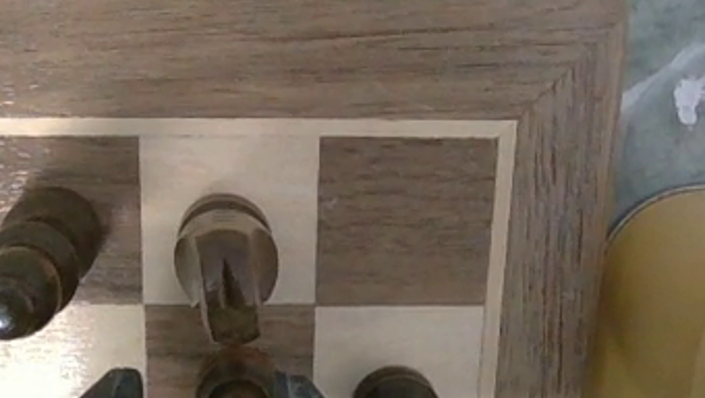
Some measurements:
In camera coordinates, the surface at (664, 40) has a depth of 18.7 centimetres.
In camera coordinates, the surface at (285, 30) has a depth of 15.2 centimetres.
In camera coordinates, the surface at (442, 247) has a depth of 16.3 centimetres.
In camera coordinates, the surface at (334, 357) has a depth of 16.4 centimetres.
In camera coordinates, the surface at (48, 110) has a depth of 14.9 centimetres.
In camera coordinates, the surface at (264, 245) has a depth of 13.7 centimetres.
